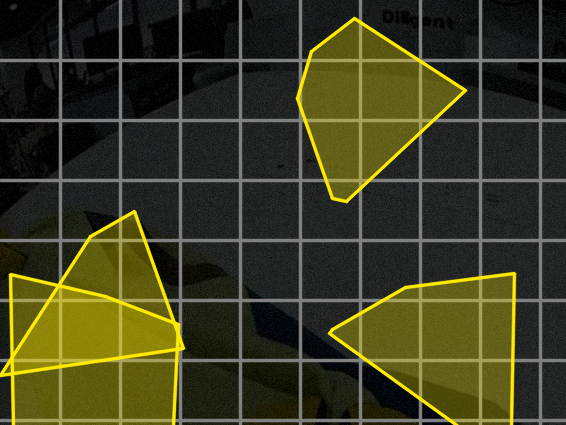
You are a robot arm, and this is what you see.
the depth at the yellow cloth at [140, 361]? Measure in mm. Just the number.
132
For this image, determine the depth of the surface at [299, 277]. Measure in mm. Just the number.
221
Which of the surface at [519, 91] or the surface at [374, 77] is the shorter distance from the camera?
surface at [374, 77]
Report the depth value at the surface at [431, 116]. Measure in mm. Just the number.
485
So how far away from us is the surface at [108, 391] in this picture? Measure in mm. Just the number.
120
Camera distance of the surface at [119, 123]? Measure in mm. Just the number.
1919
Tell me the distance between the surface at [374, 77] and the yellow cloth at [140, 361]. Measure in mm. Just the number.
823
